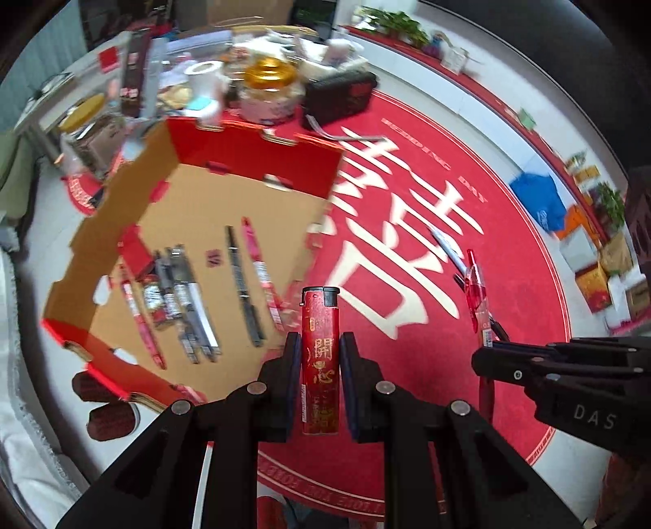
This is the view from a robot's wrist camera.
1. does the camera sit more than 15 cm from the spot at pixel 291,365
Nope
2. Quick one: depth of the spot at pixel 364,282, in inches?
~11.2 in
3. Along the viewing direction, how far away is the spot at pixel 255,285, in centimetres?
~26.2 cm
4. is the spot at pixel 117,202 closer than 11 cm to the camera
Nope
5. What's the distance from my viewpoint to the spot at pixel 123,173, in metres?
~0.206 m
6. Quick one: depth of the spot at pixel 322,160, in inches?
~10.1 in
